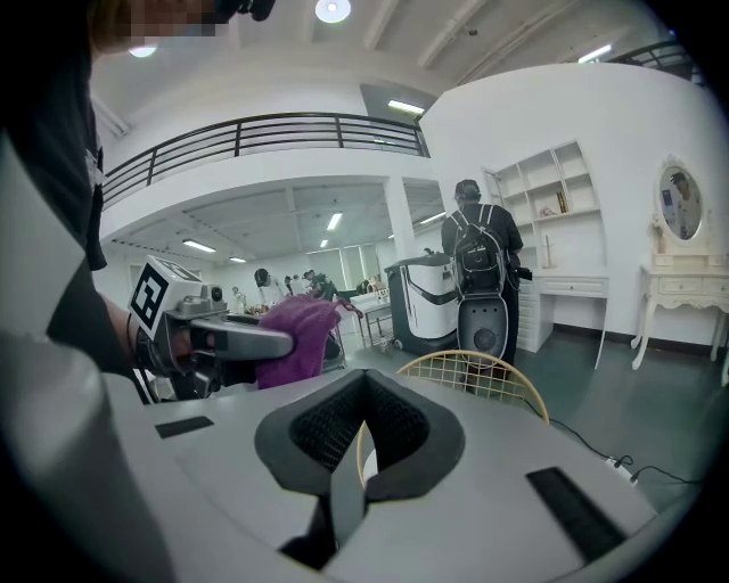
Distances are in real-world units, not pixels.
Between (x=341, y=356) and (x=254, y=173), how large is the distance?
2660 millimetres

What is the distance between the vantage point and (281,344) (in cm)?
15.0

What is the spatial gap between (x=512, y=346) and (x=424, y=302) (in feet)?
2.888

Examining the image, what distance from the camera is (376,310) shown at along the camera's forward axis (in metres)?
2.532

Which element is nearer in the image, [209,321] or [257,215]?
[209,321]

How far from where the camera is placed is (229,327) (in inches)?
5.09

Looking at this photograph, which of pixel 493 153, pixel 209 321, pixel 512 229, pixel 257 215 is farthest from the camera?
pixel 257 215

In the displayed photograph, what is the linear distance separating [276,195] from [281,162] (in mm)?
876

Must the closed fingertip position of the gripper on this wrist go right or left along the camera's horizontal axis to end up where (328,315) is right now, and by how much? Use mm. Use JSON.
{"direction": "left", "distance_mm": 31}

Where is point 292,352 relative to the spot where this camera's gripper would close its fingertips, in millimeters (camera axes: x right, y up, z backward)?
(-66, -13, -49)

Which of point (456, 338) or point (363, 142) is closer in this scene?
point (456, 338)

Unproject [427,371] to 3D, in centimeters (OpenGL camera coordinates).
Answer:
(58.4, -82.2, -148.7)

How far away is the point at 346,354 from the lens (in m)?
2.250

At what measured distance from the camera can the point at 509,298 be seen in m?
1.013

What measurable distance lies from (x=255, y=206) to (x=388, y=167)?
2.441 m

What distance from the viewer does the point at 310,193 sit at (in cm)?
287.3

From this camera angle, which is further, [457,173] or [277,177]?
[457,173]

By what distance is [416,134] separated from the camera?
9.000ft

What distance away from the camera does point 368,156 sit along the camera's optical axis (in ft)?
7.264

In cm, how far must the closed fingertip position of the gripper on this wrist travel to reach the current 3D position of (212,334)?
13.4

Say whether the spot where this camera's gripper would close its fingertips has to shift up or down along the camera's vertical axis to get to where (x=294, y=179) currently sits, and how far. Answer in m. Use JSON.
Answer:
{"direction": "up", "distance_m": 1.442}

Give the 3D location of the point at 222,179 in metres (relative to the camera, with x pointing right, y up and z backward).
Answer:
(-1.805, 1.336, -1.588)

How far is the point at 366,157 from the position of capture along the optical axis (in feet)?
7.241

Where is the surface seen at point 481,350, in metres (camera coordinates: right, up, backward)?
(0.801, -0.452, -1.030)

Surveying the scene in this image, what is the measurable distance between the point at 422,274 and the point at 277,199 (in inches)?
109.88

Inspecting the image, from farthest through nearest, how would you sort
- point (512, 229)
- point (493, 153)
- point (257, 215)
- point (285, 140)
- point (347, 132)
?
point (257, 215), point (347, 132), point (285, 140), point (493, 153), point (512, 229)

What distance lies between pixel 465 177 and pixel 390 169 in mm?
1126
